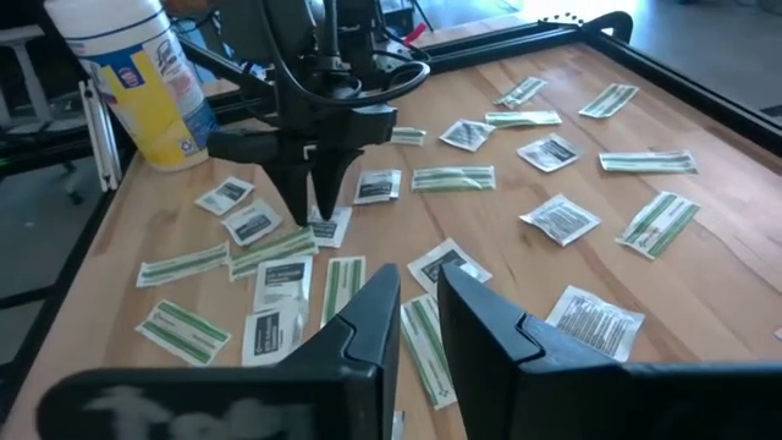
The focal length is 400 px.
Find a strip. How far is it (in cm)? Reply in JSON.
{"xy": [664, 218], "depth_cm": 35.6}
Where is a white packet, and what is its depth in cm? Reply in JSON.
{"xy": [560, 218], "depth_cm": 37.3}
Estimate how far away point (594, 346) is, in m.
0.28
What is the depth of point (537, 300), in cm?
31.6
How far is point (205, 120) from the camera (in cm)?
52.4
